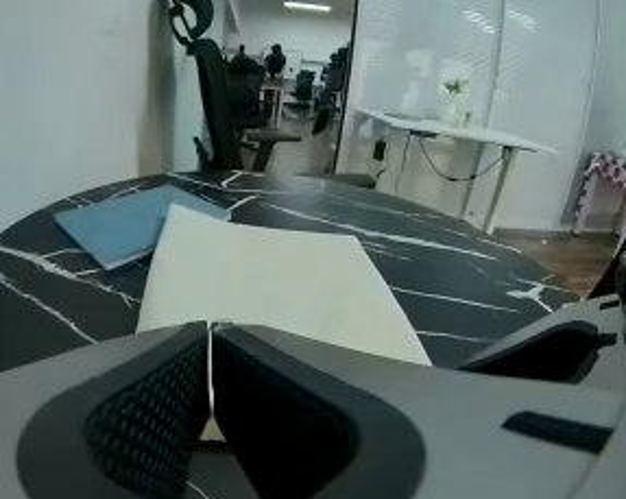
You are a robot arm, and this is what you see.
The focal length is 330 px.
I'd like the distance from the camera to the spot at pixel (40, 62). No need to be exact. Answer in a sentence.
The distance from the camera to the spot at pixel (40, 62) comes out to 0.3 m.
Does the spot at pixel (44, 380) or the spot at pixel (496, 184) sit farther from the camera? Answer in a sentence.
Of the spot at pixel (44, 380) and the spot at pixel (496, 184), the one sitting further away is the spot at pixel (496, 184).
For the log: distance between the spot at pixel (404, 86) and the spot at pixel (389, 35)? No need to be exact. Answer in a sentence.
The distance from the spot at pixel (404, 86) to the spot at pixel (389, 35) is 0.4 m.
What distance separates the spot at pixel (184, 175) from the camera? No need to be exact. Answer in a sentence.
The camera is separated from the spot at pixel (184, 175) by 0.6 m.
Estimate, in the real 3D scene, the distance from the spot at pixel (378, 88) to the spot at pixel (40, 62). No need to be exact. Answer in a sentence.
Between the spot at pixel (378, 88) and the spot at pixel (40, 62), the distance is 2.2 m.
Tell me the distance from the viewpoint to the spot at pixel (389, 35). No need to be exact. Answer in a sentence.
The camera is separated from the spot at pixel (389, 35) by 2.0 m.
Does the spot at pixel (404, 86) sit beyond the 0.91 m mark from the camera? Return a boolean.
True
